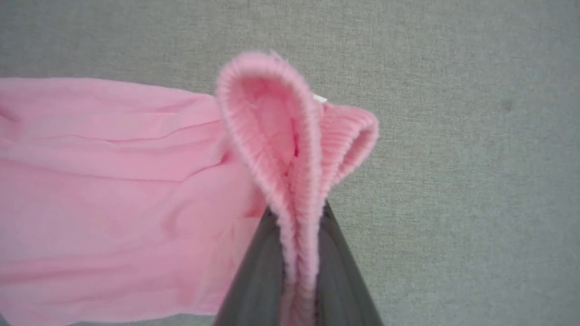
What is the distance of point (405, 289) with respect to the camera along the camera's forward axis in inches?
5.91

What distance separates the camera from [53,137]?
13.3 cm

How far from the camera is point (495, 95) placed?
0.16 m

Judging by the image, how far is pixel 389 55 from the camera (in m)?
0.15

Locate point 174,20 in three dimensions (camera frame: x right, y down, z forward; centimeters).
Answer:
(-7.7, -9.5, 14.6)

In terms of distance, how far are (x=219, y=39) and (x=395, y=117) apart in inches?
5.06

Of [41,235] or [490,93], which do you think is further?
[490,93]

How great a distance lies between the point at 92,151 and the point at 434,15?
24.7 cm

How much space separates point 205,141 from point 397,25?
15.3 cm

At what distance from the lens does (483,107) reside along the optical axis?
0.16 m

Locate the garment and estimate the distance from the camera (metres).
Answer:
[113, 181], 0.136 metres

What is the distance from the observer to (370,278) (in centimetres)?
15.0

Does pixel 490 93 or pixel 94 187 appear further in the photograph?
pixel 490 93

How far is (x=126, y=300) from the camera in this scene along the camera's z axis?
138 mm

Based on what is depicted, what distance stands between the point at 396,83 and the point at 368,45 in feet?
0.11

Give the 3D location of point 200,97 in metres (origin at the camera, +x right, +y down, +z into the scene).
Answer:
(-0.057, -0.041, 0.142)

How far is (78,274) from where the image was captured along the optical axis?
0.445ft
